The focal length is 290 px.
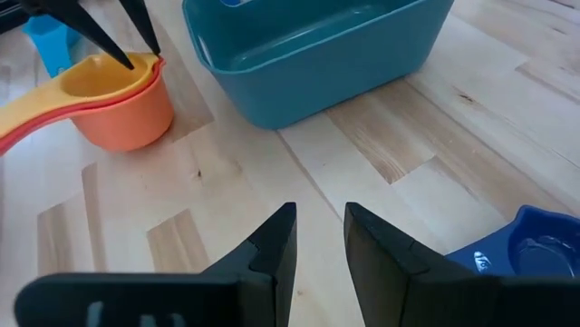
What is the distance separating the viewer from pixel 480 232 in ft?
0.610

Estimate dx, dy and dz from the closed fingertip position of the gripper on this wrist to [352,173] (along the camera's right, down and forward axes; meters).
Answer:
(0.034, -0.012, 0.115)

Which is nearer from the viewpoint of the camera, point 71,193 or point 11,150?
point 71,193

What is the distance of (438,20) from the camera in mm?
215

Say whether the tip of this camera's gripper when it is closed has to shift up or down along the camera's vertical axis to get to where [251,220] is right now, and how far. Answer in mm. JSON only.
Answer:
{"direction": "down", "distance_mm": 22}

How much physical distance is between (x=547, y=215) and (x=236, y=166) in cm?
20.9

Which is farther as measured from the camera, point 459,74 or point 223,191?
point 459,74

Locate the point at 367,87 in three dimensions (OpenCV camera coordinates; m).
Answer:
(0.063, -0.066, 0.251)

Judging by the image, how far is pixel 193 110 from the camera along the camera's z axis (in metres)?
0.291

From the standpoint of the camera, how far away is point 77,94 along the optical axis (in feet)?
0.777

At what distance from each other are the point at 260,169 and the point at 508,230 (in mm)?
169

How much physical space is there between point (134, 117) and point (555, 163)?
12.37 inches

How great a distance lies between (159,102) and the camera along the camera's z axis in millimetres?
250

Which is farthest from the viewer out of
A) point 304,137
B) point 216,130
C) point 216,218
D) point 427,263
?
point 216,130

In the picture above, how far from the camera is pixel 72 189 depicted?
0.865 ft

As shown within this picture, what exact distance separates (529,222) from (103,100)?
29.4 cm

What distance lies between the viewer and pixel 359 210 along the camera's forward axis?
98 mm

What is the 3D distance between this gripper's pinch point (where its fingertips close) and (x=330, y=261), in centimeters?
9.5

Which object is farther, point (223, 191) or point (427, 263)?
point (223, 191)

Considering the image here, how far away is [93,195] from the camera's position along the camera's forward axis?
0.255 metres

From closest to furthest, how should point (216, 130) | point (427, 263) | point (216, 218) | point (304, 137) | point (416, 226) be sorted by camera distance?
1. point (427, 263)
2. point (416, 226)
3. point (216, 218)
4. point (304, 137)
5. point (216, 130)

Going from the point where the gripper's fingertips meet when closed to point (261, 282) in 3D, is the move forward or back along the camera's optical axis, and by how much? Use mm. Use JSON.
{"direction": "back", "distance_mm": 55}

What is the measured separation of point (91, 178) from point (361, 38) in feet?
0.851

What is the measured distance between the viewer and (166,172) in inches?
10.05

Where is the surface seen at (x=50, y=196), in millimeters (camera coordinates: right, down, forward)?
(-220, 28, 264)

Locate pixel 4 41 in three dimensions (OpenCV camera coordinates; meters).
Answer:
(-0.445, -0.190, 0.450)

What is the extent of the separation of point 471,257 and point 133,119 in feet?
0.842
